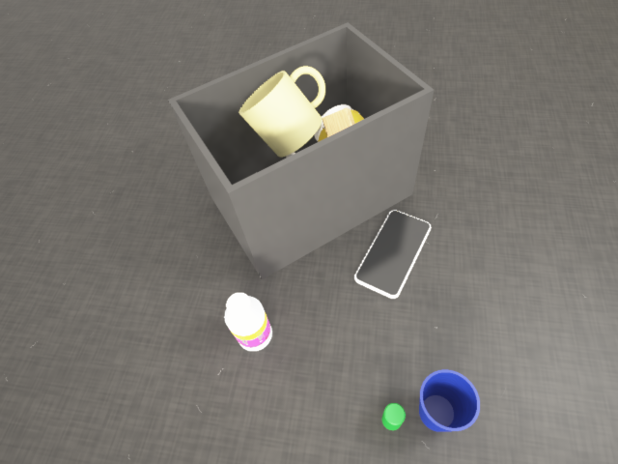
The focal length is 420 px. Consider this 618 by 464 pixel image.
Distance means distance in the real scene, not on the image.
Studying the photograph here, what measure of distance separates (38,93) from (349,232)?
2.698 feet

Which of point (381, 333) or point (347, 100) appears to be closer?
point (381, 333)

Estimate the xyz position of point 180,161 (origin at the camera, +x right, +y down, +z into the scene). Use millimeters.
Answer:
(-253, -137, 815)

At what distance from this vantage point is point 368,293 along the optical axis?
63.2 cm

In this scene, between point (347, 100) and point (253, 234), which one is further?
point (347, 100)

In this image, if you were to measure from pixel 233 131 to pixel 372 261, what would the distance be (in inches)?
11.91

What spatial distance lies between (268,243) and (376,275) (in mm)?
174

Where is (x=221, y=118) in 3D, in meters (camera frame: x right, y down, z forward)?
(-0.134, -0.173, 0.635)

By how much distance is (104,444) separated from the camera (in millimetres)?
545

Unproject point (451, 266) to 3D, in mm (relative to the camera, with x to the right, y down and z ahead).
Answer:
(221, 53, 645)

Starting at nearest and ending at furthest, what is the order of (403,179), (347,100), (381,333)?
(381,333) → (403,179) → (347,100)

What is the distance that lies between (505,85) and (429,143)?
9.25 inches

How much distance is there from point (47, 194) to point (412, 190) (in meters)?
0.683

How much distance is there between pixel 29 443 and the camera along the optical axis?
1.815ft

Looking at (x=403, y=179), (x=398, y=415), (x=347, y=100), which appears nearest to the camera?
(x=398, y=415)

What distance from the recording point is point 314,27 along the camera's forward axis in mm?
1031

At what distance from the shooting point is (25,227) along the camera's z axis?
755mm

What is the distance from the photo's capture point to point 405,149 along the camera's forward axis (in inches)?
23.97

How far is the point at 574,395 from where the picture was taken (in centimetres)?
53.2

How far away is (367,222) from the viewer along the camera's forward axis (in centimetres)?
70.2

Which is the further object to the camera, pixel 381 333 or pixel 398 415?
pixel 381 333

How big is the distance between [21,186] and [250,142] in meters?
0.481

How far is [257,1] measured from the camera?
1.120 meters
